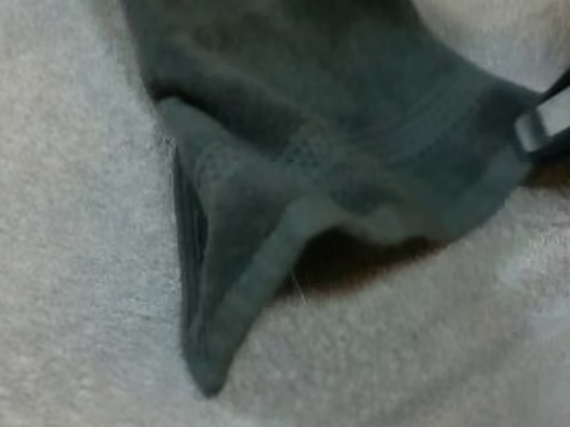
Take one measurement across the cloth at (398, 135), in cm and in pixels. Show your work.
Real size ≈ 17.6 cm
Opposite edges: (175, 178), (522, 112)
Apparent size = sqrt((522 - 175)^2 + (178 - 112)^2) = 353 px
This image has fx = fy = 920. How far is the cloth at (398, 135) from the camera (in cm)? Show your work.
Depth = focal length * real size / apparent size = 920 * 17.6 / 353 = 45.9 cm
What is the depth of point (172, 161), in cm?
42.8
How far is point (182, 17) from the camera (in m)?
0.439
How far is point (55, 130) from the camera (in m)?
0.423
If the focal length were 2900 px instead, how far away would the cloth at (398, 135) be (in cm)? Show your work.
Depth = focal length * real size / apparent size = 2900 * 17.6 / 353 = 144.6 cm
